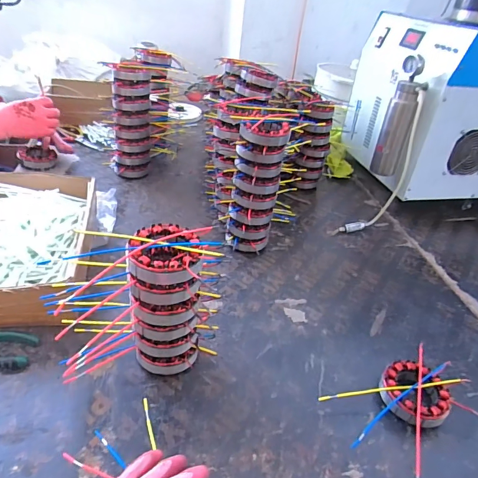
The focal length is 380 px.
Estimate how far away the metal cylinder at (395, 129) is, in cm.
89.2
